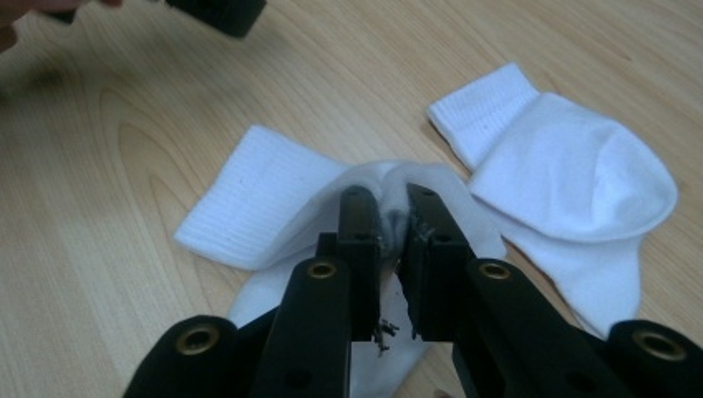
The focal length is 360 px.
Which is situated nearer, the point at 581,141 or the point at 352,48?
the point at 581,141

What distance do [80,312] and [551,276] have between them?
0.202 metres

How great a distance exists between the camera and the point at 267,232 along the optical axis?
0.165 meters

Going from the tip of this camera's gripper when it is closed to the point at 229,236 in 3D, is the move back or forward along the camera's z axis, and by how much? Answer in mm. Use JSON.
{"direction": "forward", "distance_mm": 51}

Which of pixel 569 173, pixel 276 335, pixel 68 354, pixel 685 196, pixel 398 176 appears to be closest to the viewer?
pixel 276 335

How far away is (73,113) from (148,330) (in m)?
0.127

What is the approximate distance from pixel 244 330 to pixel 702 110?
28.9 centimetres

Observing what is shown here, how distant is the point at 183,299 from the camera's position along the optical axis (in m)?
0.154

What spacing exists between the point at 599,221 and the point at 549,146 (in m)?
0.041

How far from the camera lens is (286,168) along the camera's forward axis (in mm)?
181

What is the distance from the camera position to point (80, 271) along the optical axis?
0.156m

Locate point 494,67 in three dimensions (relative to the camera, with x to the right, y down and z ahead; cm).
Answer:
(9.0, -8.2, 22.4)

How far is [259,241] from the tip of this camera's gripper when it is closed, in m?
0.073

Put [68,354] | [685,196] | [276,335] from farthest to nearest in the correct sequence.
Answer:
1. [685,196]
2. [68,354]
3. [276,335]

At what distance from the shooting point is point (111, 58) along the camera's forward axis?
210 millimetres

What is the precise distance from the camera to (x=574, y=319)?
0.158 m

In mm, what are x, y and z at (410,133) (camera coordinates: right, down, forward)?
(33, -36, 198)

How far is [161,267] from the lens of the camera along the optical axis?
159 mm

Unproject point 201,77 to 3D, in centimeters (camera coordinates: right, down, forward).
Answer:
(-8.7, -7.0, 20.8)

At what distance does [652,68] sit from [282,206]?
0.823 feet

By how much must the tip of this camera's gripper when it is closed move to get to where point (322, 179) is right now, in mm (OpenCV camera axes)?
(-23, -16, 67)

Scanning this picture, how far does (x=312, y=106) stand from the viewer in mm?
203

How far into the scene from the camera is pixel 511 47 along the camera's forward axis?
0.233 metres

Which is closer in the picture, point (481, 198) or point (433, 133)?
point (481, 198)

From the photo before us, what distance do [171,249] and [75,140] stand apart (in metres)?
0.084

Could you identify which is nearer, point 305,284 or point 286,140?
point 305,284

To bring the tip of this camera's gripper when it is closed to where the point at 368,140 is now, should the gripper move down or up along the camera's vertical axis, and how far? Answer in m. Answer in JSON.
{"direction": "up", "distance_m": 0.038}
